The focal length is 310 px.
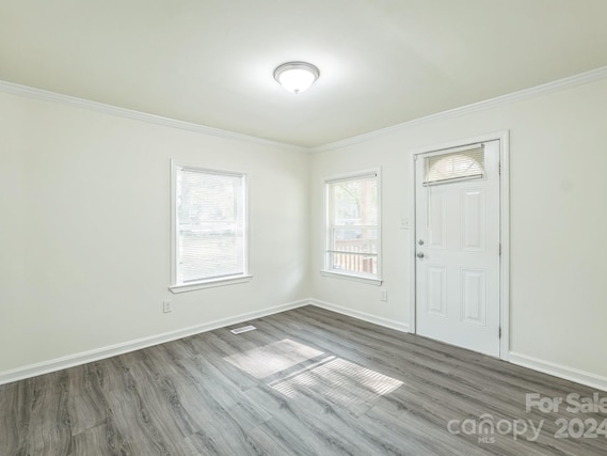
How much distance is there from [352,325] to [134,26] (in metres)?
3.73

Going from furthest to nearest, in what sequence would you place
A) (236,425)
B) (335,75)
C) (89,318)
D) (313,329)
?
(313,329), (89,318), (335,75), (236,425)

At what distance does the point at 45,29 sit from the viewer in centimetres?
187

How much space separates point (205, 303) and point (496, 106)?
3.83 m

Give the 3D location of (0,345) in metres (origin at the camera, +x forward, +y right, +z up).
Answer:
(2.52, -2.54, -0.98)

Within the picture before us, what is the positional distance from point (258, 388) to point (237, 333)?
4.14 ft

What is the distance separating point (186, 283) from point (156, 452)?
2.03m

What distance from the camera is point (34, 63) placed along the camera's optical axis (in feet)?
7.35

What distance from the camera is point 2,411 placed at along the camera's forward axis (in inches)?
84.9

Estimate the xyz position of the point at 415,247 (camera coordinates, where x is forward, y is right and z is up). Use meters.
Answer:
(3.72, 1.33, -0.23)

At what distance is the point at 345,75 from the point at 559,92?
74.2 inches

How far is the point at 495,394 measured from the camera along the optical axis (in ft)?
8.07

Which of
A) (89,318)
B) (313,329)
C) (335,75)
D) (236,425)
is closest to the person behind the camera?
(236,425)

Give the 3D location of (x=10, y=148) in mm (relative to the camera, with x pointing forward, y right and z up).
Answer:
(2556, -2494, 671)

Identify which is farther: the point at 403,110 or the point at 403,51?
the point at 403,110

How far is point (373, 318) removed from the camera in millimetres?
4160

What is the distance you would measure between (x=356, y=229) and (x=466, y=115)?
193 centimetres

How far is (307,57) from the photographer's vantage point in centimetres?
223

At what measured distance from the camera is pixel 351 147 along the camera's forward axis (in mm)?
4409

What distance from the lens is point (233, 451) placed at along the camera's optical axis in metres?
1.83

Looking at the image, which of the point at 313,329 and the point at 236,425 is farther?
the point at 313,329

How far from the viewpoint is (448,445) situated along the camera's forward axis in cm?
190

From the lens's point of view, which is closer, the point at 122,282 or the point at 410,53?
the point at 410,53
